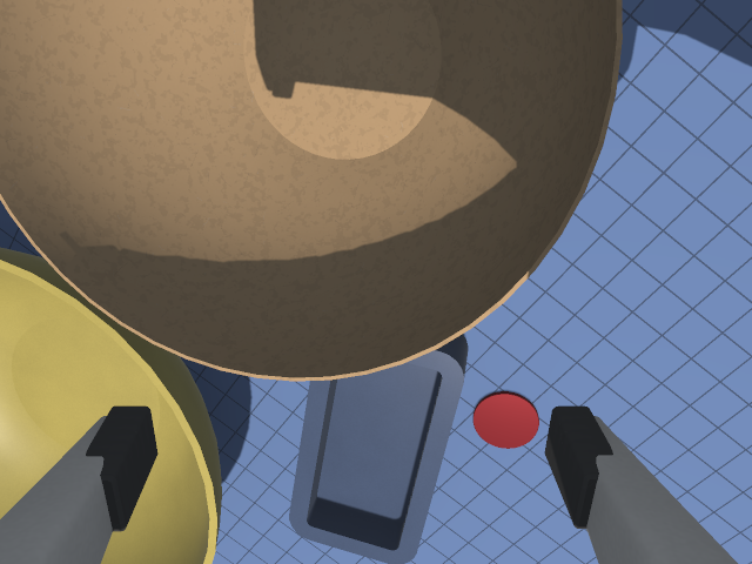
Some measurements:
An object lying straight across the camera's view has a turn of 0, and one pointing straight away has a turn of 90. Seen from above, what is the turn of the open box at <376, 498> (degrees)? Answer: 80
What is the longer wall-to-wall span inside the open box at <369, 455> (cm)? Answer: 9
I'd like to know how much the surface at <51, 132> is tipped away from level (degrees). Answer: 75
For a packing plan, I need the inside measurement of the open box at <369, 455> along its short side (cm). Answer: 4
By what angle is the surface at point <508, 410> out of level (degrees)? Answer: 0
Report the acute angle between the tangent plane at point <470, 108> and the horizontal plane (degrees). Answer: 45
